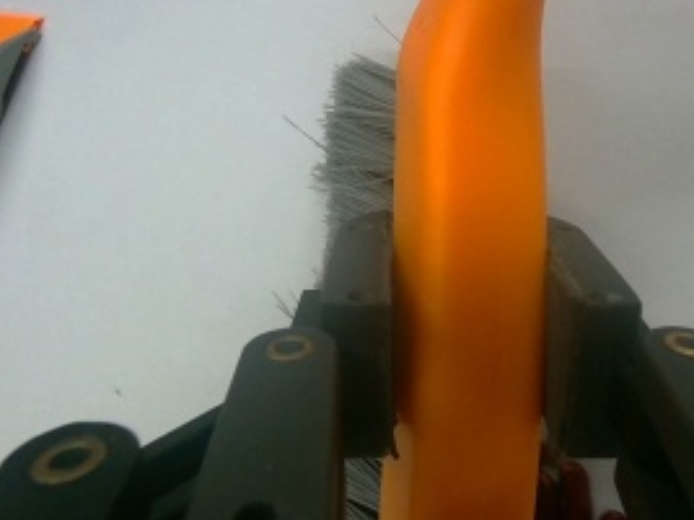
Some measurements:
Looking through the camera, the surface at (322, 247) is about 0.152 m away.
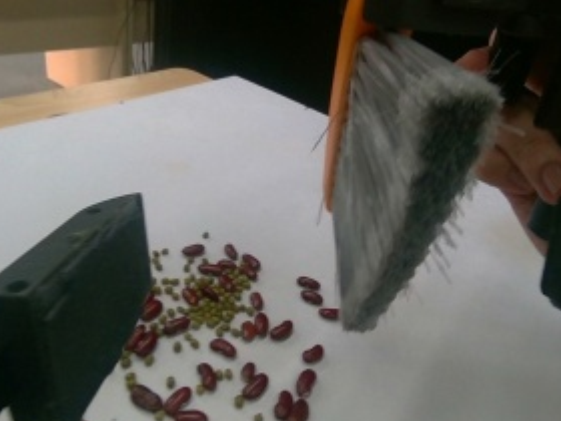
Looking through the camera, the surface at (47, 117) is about 0.462 m away.
